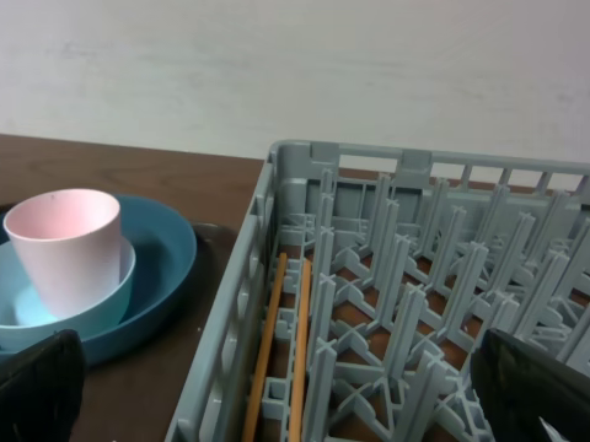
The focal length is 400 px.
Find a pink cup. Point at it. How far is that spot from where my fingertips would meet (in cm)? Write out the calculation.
Where the fingertips would meet: at (272, 365), depth ≈ 9.5 cm
Pink cup: at (62, 226), depth ≈ 31.4 cm
Forward = object depth − fingertip depth = 31.4 − 9.5 = 21.9 cm
Right of the fingertips ≈ -16.6 cm
Down from the fingertips ≈ -2.9 cm
Total distance = √(forward² + right² + down²) = √(21.9² + (-16.6)² + (-2.9)²) = 27.6 cm
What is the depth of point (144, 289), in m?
0.351
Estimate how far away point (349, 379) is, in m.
0.267
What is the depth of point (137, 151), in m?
0.632
